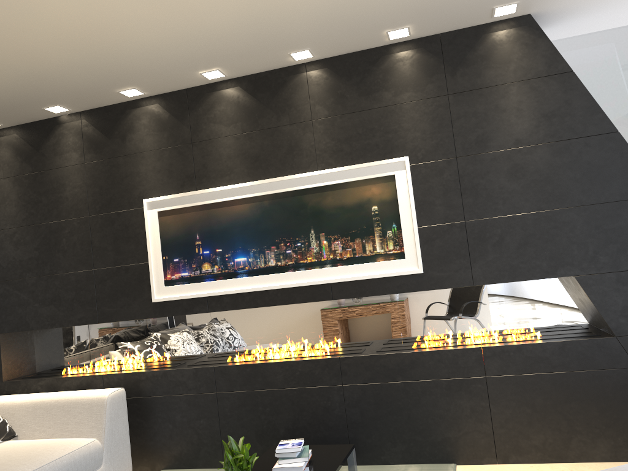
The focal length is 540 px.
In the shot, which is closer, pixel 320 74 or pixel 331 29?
pixel 331 29

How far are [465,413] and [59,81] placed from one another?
3593 mm

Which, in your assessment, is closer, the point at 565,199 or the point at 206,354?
the point at 565,199

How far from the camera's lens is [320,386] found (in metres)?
3.85

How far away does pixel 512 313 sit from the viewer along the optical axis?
3.89m

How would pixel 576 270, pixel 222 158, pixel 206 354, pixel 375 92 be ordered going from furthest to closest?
pixel 206 354, pixel 222 158, pixel 375 92, pixel 576 270

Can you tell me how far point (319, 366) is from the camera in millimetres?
3859

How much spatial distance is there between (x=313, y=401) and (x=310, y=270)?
0.93 meters

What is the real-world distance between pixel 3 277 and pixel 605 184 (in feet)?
15.3

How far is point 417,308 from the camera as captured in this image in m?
4.06

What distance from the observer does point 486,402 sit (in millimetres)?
3560

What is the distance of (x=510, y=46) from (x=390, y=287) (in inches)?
70.5

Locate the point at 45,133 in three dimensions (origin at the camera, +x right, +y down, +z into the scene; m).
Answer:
(-2.24, -0.85, 4.54)

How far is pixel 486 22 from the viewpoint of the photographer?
12.0 feet

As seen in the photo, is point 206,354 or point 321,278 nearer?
point 321,278

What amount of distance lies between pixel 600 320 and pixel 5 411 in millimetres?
4257

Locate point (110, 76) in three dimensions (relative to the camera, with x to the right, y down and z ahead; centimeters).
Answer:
(-143, -112, 383)

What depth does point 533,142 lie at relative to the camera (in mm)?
3550

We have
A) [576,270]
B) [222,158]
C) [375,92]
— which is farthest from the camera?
[222,158]

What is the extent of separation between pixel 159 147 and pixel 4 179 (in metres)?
1.49

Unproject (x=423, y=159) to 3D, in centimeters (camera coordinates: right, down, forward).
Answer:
(75, -52, 373)

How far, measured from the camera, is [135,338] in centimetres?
467

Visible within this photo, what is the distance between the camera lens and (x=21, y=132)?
4.61 meters
